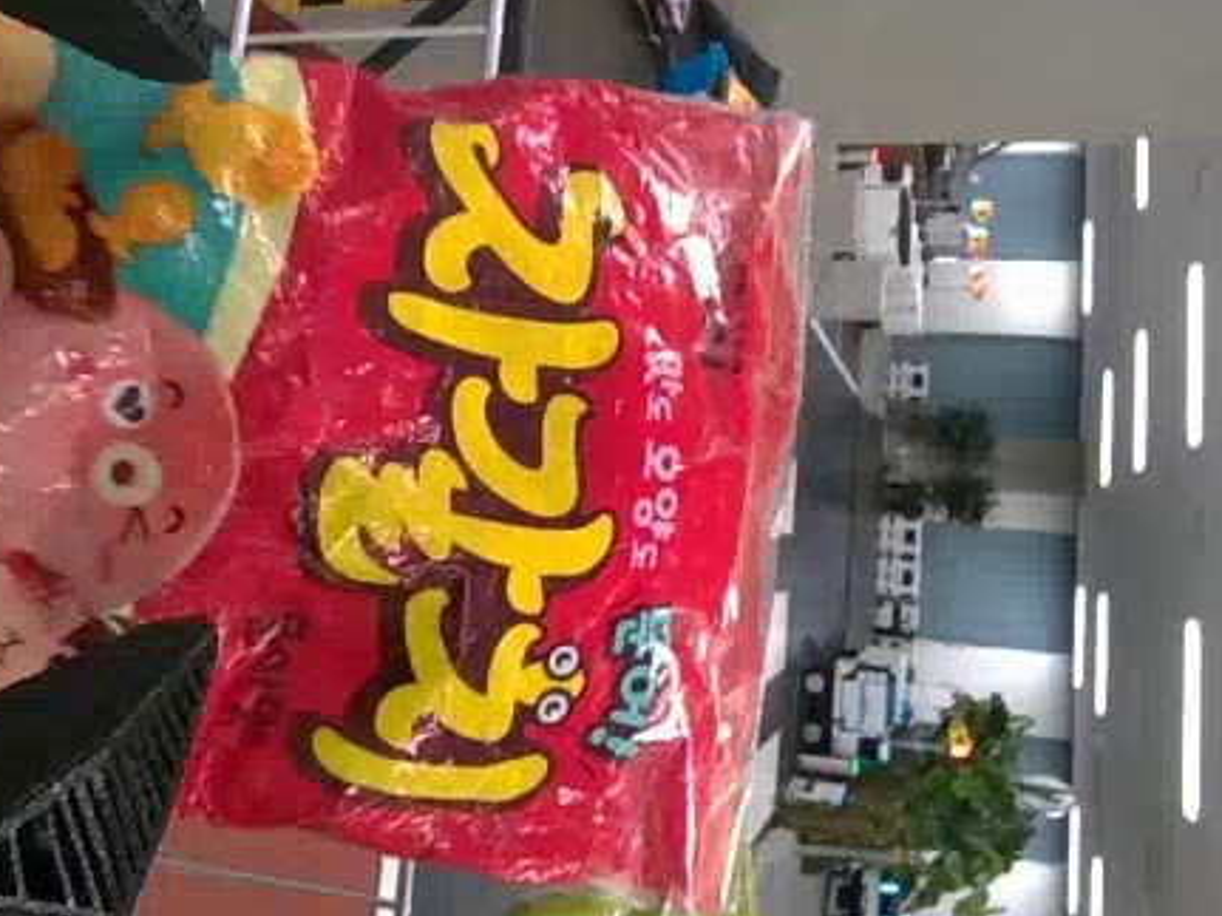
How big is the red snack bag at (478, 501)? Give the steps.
Actual size ≈ 14.5 cm
Edges: (417, 853), (552, 82)
Size in pixels = √((552 − 417)² + (853 − 82)²) = 783 px
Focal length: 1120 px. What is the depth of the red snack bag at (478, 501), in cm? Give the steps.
Depth = focal length × actual size / size in pixels = 1120 × 14.5 / 783 = 20.7 cm
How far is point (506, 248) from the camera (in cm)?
20.2
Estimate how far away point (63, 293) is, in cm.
17.3
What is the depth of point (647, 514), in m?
0.213
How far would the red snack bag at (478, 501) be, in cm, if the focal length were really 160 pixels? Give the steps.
Depth = focal length × actual size / size in pixels = 160 × 14.5 / 783 = 3.0 cm
